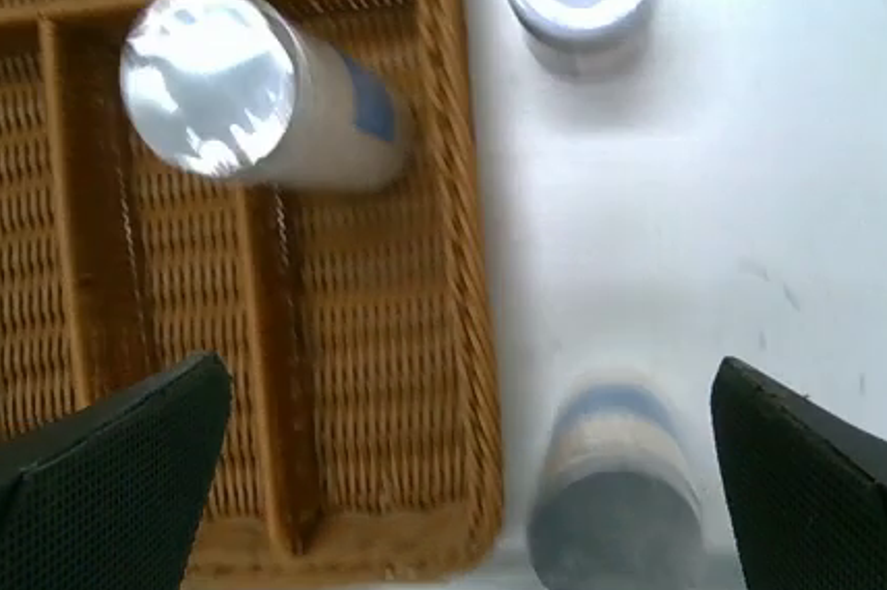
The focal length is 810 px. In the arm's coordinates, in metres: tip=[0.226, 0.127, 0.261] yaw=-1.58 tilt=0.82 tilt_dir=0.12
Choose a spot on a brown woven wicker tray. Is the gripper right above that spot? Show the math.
Brown woven wicker tray: pixel (7, 340)
Where the gripper would land: (559, 279)
Error right in the image ~ -0.295 m
Error up in the image ~ -0.039 m
Image right, in the arm's axes = (cos(yaw), sin(yaw)) = (cos(-1.58), sin(-1.58)) = (-0.009, -1.000)
Image up, in the arm's axes = (-sin(yaw), cos(yaw)) = (1.000, -0.009)
Move = error right * image right + error up * image up = -0.295 * (-0.009, -1.000) + (-0.039) * (1.000, -0.009) = (-0.036, 0.295) m
New position = tip + move = (0.226, 0.127) + (-0.036, 0.295) = (0.190, 0.422) m
Length of the move = sqrt((-0.036)**2 + 0.295**2) = 0.297 m
Lined up (within 0.02 m)? 0.297 >= 0.02, so no
